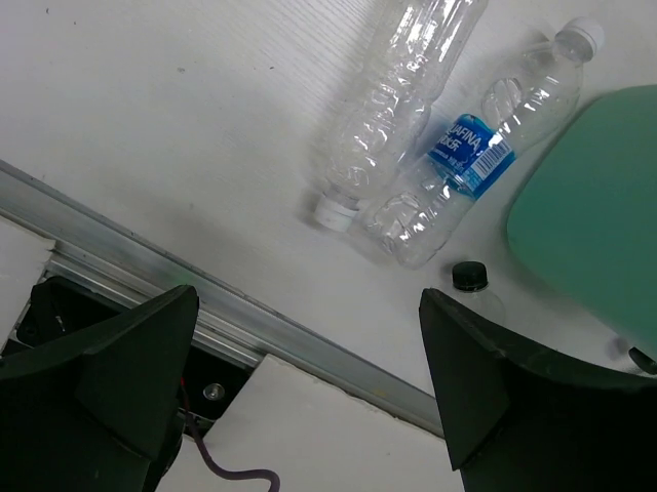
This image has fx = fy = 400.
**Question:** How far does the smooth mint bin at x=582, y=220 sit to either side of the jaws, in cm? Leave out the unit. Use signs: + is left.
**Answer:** -19.7

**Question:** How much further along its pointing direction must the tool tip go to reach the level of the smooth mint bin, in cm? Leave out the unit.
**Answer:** 12.2

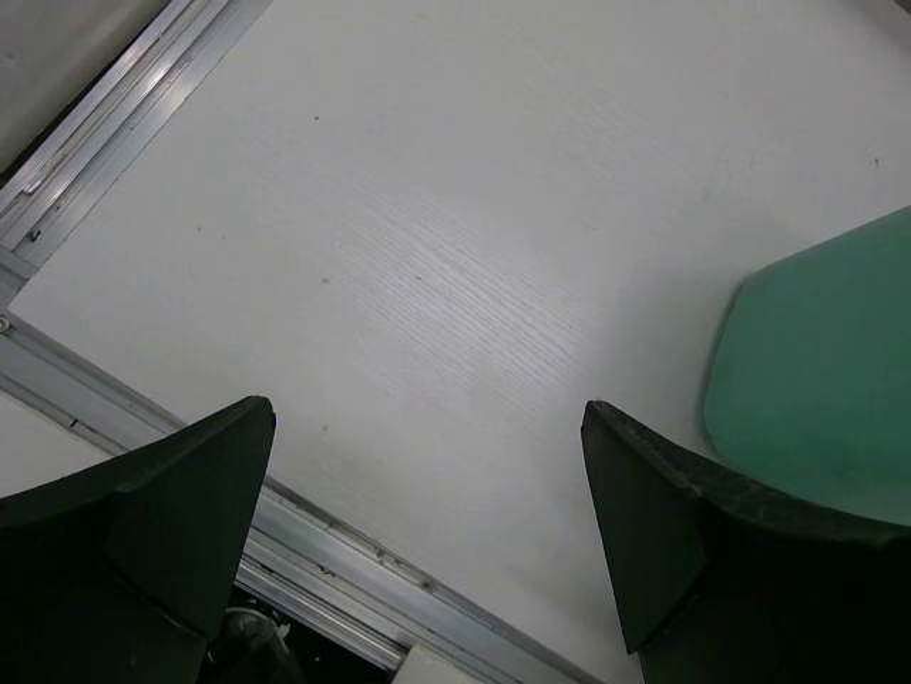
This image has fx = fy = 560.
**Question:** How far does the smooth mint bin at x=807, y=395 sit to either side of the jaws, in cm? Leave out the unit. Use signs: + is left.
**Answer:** -22.9

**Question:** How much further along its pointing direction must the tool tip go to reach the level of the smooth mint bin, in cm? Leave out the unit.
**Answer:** 11.4

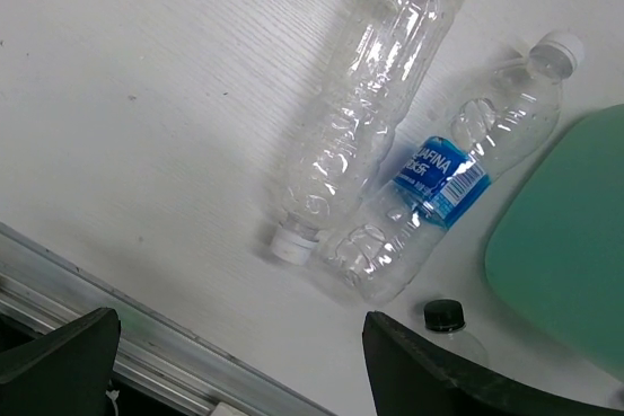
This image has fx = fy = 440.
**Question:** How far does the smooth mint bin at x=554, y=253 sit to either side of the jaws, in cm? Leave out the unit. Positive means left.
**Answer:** -21.0

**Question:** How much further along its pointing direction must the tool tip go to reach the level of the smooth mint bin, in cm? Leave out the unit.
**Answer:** 11.8

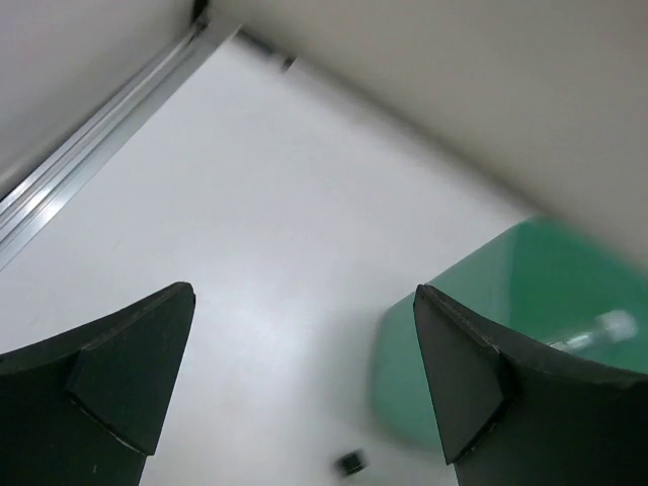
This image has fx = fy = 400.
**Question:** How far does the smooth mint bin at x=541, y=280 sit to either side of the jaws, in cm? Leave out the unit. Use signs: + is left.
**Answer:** -26.0

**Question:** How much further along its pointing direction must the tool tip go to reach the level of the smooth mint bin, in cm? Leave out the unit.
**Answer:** 17.5

